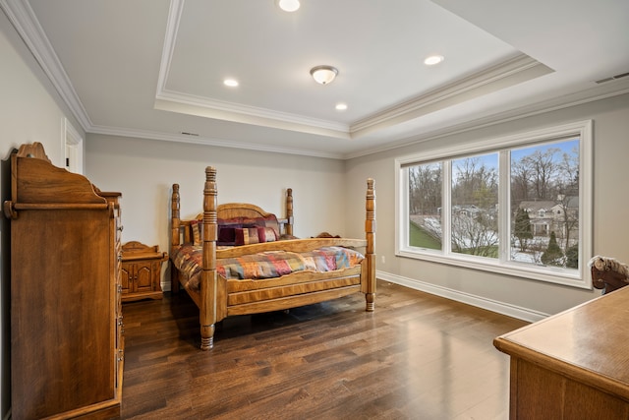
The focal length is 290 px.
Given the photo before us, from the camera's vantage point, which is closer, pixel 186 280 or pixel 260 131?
pixel 186 280

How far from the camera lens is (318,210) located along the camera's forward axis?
19.1 ft

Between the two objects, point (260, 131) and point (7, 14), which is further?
point (260, 131)

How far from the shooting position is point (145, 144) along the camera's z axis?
4.32 meters

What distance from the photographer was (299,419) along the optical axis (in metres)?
1.77

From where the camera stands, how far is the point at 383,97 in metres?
3.46

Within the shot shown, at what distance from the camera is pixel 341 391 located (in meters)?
2.03

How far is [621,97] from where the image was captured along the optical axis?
265 centimetres

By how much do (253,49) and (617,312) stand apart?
105 inches

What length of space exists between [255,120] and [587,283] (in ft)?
13.2

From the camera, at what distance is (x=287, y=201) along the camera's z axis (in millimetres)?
5391

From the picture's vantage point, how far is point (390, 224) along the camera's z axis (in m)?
5.03

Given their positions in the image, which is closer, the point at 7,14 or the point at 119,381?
the point at 7,14

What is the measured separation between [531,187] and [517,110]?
891mm

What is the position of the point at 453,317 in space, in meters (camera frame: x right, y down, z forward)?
(1.60, 1.23, 3.40)

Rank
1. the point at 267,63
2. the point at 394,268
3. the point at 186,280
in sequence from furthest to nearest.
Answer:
1. the point at 394,268
2. the point at 186,280
3. the point at 267,63

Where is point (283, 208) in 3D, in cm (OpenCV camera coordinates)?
(-57, -4, 542)

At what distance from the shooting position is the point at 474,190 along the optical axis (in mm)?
4016

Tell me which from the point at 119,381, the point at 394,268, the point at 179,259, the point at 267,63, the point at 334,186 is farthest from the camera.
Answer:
the point at 334,186

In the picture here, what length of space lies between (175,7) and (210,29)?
37cm

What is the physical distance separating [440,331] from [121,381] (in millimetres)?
2793

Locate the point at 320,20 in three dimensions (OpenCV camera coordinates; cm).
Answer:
(4, -130, 203)

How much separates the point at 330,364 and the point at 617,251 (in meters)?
2.77
